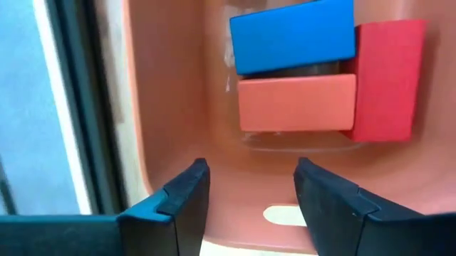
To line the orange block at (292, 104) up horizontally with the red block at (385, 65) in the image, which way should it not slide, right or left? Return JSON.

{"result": "left"}

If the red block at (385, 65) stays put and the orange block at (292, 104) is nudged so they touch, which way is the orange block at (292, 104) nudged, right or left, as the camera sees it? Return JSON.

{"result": "right"}

